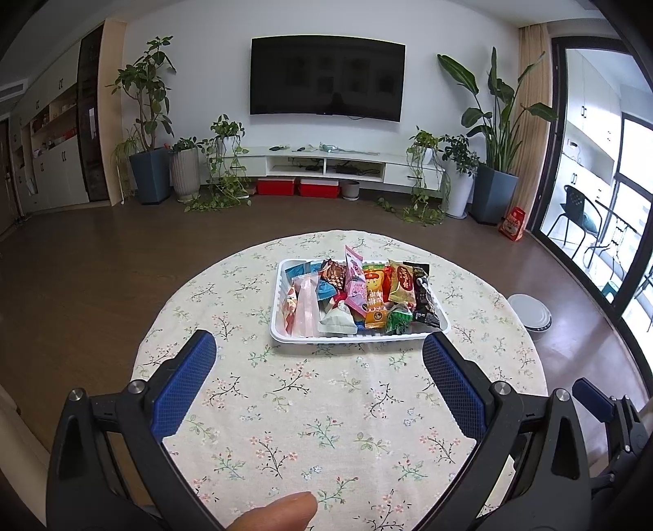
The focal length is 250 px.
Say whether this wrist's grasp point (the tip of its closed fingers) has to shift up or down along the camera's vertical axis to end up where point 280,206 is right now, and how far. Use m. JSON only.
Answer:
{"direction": "up", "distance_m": 0.504}

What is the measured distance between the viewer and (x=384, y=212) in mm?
2085

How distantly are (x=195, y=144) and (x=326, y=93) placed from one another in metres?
1.288

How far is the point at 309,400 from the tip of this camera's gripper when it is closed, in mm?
188

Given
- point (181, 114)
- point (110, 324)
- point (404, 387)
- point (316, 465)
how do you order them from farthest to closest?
point (181, 114) > point (110, 324) > point (404, 387) > point (316, 465)

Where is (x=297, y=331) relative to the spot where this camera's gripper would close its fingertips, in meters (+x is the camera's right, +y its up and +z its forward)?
(-0.031, -0.063, 0.214)

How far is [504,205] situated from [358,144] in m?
1.618

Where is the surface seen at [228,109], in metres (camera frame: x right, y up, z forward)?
(-0.884, 1.478, 1.997)

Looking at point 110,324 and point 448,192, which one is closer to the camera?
point 110,324

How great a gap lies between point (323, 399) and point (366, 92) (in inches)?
95.02

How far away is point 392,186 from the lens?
2247mm

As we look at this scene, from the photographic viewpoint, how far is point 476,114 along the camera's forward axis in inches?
58.29

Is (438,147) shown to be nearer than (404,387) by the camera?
No

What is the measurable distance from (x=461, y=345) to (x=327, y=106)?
2.287 m

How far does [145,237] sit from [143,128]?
3.981 ft

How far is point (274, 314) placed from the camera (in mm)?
343

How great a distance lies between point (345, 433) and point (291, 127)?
2428mm

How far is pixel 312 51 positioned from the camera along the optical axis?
168.5cm

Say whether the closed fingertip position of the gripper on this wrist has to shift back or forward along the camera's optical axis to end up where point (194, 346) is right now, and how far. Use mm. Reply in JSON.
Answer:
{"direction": "back", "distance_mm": 43}

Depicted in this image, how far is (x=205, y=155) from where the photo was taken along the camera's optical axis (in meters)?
1.985

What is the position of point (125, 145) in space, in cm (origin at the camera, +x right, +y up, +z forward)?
(-201.6, 120.6, 181.2)

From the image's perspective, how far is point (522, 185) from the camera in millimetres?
1916

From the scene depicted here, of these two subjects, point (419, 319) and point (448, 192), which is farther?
point (448, 192)

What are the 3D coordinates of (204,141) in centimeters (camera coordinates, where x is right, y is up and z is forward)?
(-109.2, 114.5, 200.7)

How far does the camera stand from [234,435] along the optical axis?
0.217 meters

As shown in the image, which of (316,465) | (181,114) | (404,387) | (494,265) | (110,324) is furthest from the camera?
(181,114)

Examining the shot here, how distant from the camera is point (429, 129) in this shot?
2.061 metres
